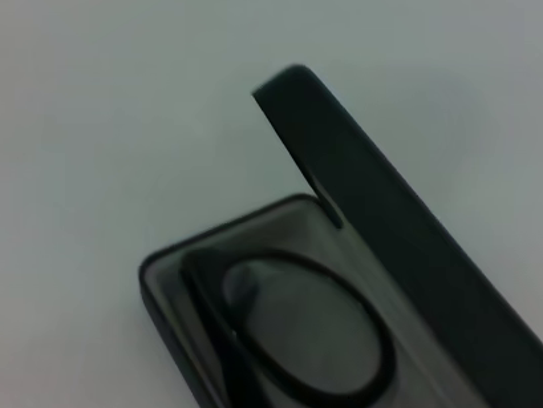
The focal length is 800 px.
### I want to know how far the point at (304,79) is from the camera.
About 20.3cm.

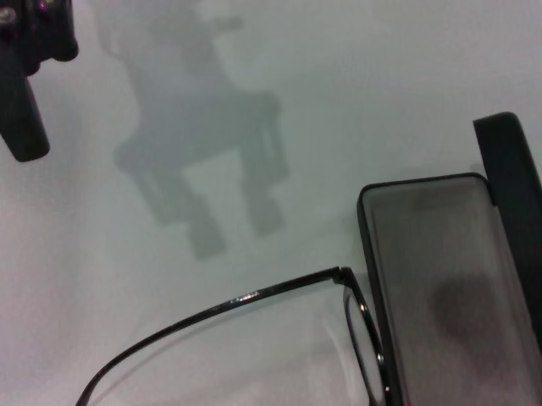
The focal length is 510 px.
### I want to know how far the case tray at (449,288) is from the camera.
About 25.4cm.

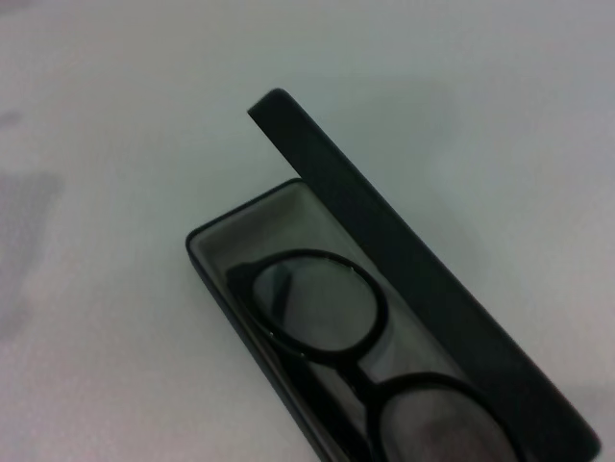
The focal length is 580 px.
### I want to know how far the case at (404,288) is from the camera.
About 18.7cm.

